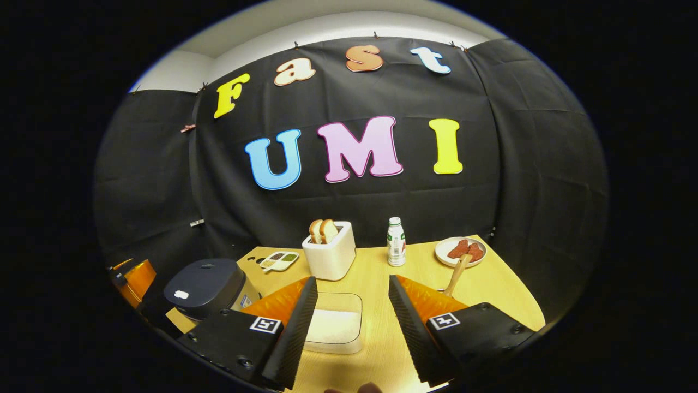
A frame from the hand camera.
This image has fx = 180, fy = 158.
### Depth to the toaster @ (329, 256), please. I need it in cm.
About 51.9cm.

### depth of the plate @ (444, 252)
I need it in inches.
About 23.1in.

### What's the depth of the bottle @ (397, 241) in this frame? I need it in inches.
About 22.0in.

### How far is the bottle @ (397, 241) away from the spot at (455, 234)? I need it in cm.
About 48.8cm.

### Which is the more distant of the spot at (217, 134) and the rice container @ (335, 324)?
The spot at (217, 134).

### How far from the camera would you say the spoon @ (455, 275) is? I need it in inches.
About 10.6in.

